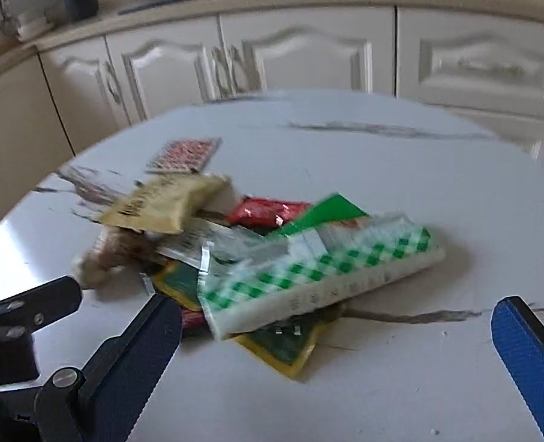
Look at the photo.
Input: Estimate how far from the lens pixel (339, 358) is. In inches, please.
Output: Pixel (339, 358) lies at roughly 6.8 inches from the camera.
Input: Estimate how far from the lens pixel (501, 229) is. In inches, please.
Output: Pixel (501, 229) lies at roughly 8.3 inches from the camera.
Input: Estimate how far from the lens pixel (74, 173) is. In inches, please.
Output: Pixel (74, 173) lies at roughly 14.1 inches from the camera.
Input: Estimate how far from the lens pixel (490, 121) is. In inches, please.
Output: Pixel (490, 121) lies at roughly 25.5 inches from the camera.
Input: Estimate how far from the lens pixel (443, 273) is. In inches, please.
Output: Pixel (443, 273) lies at roughly 7.8 inches from the camera.
